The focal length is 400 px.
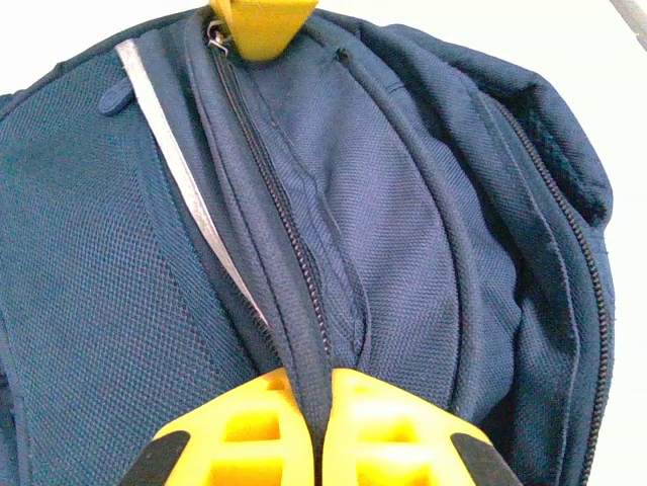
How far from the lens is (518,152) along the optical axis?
141 mm

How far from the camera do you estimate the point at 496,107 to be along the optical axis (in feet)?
0.491

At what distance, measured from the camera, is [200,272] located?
4.64 inches

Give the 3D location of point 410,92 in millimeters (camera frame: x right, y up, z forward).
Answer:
(37, 61, 156)

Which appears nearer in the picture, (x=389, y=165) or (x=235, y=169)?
(x=235, y=169)

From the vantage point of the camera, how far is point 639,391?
0.170 m

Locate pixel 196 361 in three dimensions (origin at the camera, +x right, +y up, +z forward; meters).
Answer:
(-0.033, -0.032, 0.109)

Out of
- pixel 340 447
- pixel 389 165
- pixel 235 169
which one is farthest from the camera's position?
pixel 389 165

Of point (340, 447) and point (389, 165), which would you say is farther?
point (389, 165)

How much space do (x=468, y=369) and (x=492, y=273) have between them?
0.034 m

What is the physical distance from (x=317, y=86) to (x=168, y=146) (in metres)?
0.061

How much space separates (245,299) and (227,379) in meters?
0.022

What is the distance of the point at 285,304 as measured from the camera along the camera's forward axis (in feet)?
0.289

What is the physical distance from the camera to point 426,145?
141mm

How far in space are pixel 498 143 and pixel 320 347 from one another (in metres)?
0.100

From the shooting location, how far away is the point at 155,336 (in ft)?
0.368

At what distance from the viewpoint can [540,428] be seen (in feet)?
0.392

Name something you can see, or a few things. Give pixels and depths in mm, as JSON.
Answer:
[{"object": "zip", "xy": [300, 254], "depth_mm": 101}]
